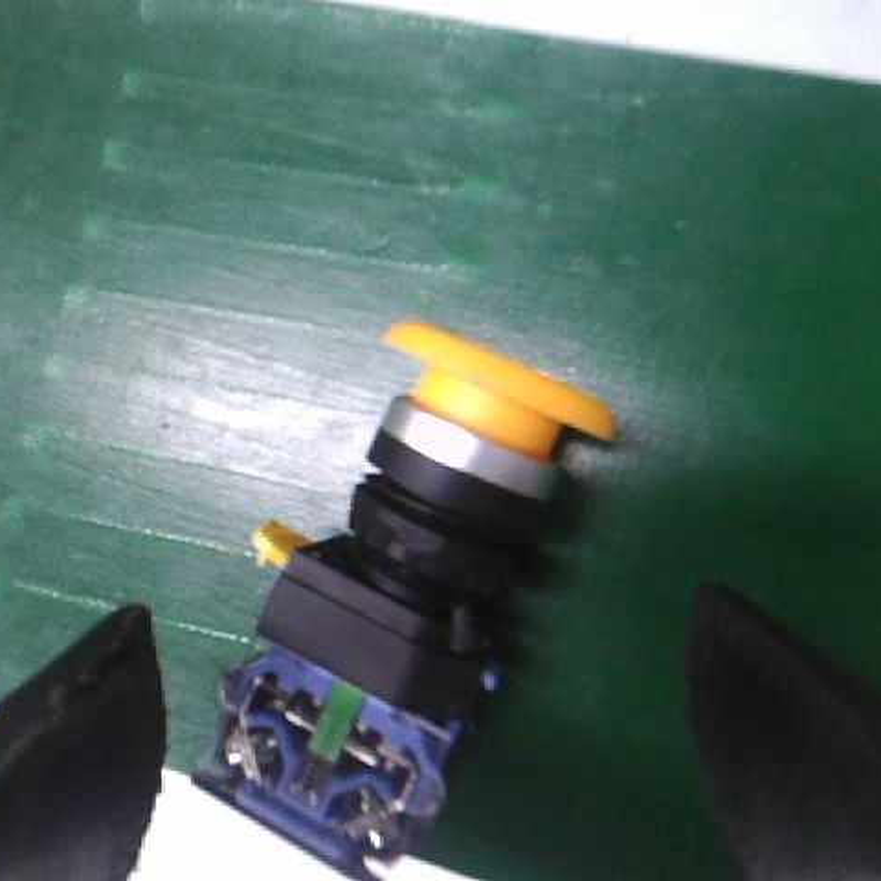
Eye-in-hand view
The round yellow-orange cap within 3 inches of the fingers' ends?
yes
